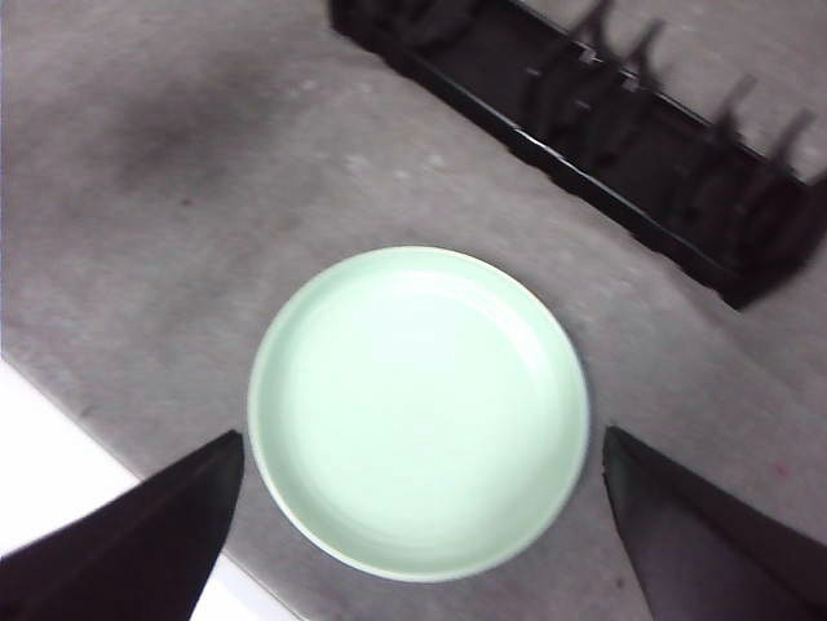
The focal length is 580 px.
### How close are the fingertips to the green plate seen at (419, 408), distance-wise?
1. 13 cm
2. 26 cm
2. 26 cm

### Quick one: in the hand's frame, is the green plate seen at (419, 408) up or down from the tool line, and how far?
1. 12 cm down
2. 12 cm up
1. 12 cm down

